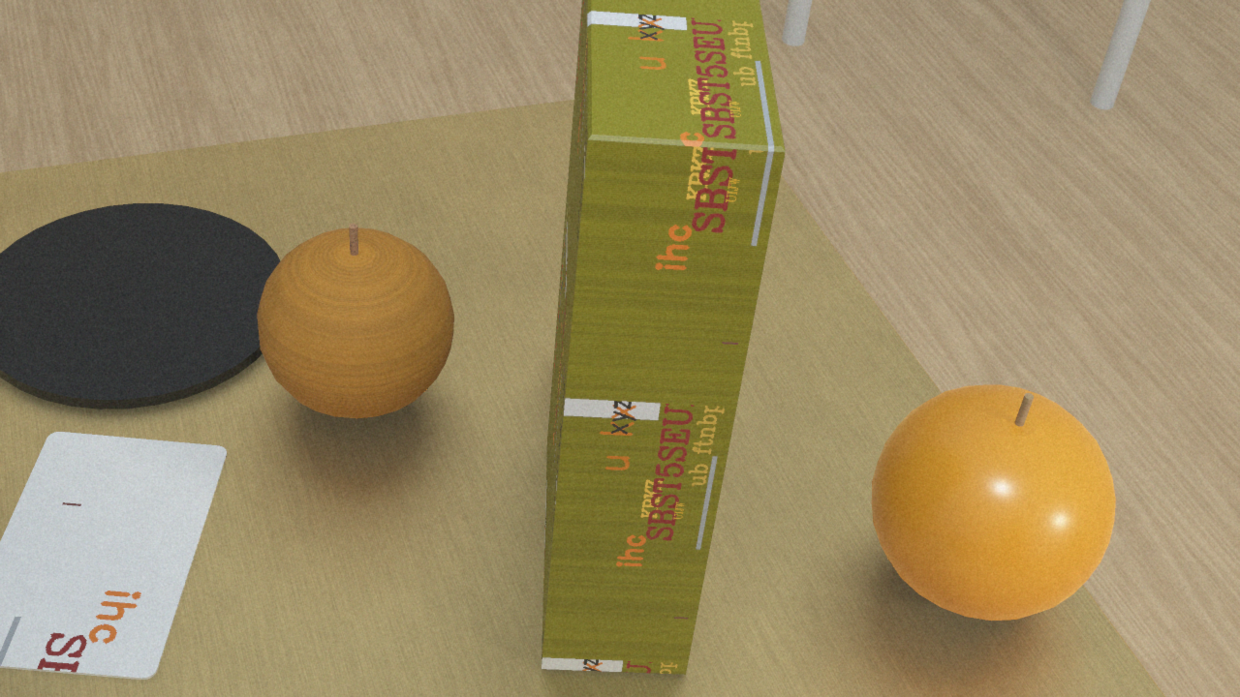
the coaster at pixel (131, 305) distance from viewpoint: 50.8 cm
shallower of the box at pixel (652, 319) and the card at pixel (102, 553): The box
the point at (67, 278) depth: 51.5 cm
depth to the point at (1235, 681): 121.9 cm
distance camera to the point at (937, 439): 41.8 cm
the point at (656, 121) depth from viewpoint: 30.9 cm
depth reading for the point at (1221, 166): 178.0 cm
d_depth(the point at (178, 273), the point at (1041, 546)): 11.6 cm
